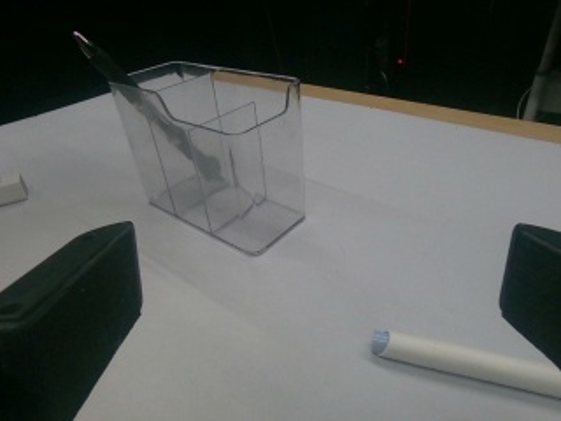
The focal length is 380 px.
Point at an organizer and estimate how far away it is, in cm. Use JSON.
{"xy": [193, 142], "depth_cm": 22.6}
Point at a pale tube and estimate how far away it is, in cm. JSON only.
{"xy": [523, 374], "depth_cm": 15.8}
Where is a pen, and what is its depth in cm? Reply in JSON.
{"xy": [205, 162], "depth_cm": 22.9}
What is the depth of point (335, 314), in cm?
20.6
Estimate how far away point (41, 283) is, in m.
0.06
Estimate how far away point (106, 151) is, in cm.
41.7
